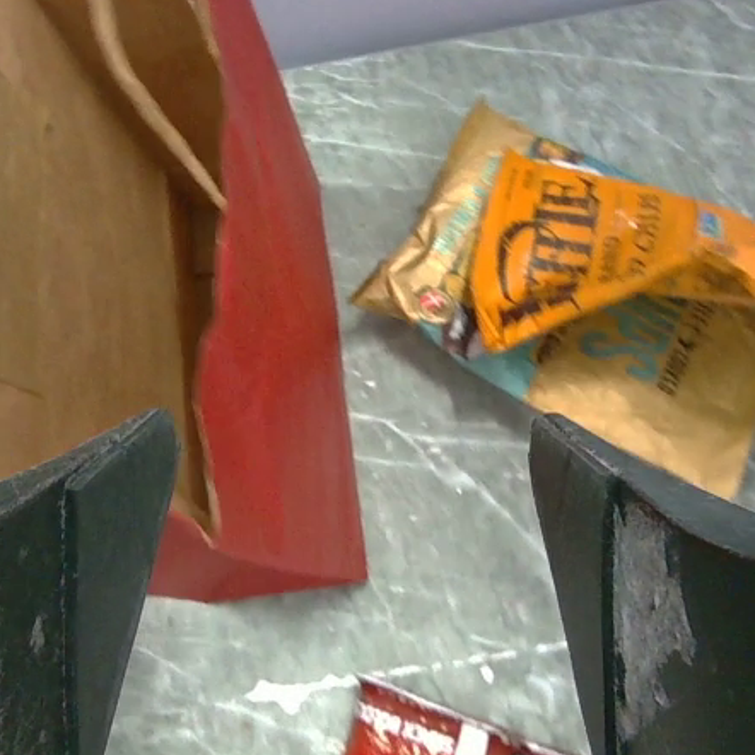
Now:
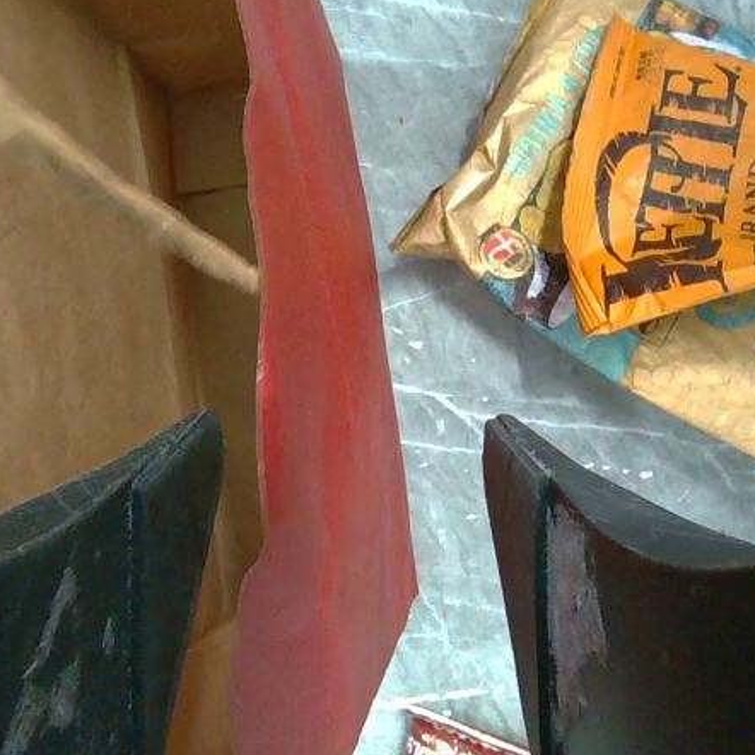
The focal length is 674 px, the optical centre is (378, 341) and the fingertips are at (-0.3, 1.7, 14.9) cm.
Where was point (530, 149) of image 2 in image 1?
[451, 235]
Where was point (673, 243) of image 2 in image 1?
[551, 290]
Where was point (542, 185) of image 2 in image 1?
[461, 260]
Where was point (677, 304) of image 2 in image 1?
[548, 323]
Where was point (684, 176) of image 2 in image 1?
[559, 248]
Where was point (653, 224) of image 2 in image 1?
[538, 280]
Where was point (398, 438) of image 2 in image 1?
[351, 451]
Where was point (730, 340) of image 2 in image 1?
[605, 367]
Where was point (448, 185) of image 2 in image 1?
[391, 257]
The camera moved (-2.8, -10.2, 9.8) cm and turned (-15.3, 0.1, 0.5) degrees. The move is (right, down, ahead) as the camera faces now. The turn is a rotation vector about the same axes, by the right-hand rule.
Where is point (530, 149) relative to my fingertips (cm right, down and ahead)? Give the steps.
Match in image 1: (451, 235)
Lens distortion: small
Corrected for the turn = (451, 235) rotated by (15.3, -0.1, -0.5) degrees = (454, 37)
Parallax in y = 37 - 149 = -112 px
Pixels from centre = 37 - 341 = -304 px
Depth = (focal length * move down - pixels from centre * move ahead) / parallax = (674 * (-10.2) - (-304) * 9.8) / (-112) = (-6874.8 - (-2979.2)) / (-112) = -3895.6 / (-112) = 34.8 cm
Right of the camera = (x - centre x) * depth / focal length = (530 - 378) * 34.8 / 674 = 7.8 cm
Down from the camera = (y - centre y) * depth / focal length = (149 - 341) * 34.8 / 674 = -9.9 cm
From the fingertips = (right, down, depth) - fingertips = (7.8, -9.9, 34.8) - (-0.3, 1.7, 14.9) = (8.1, -11.6, 19.9) cm
Between the fingers? no
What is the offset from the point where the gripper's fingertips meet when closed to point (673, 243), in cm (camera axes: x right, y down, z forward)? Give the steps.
Match in image 1: (551, 290)
Lens distortion: small
Corrected for the turn = (551, 290) rotated by (15.3, -0.1, -0.5) degrees = (559, 99)
Parallax in y = 99 - 243 = -144 px
Pixels from centre = 99 - 341 = -242 px
Depth = (focal length * move down - pixels from centre * move ahead) / parallax = (674 * (-10.2) - (-242) * 9.8) / (-144) = (-6874.8 - (-2371.6)) / (-144) = -4503.2 / (-144) = 31.3 cm
Right of the camera ≈ 13.8 cm
Down from the camera ≈ -4.6 cm
From the fingertips = (right, down, depth) - fingertips = (13.8, -4.6, 31.3) - (-0.3, 1.7, 14.9) = (14.1, -6.3, 16.4) cm
Between the fingers? no
